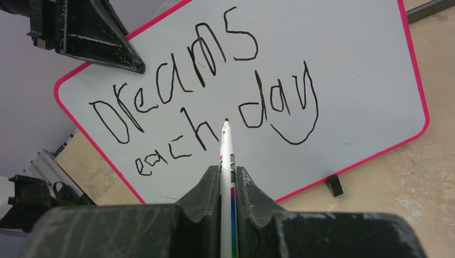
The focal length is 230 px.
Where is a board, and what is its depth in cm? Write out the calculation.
Position in the image: (296, 67)
Edge pixels: (59, 103), (424, 96)
Apparent size = √((424 - 59)² + (103 - 96)²) = 365 px
Physical size ≈ 46.6 cm
Distance = focal length × physical size / apparent size = 230 × 46.6 / 365 = 29.4 cm
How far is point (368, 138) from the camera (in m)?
0.317
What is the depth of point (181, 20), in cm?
25.5
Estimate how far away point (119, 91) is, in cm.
28.6
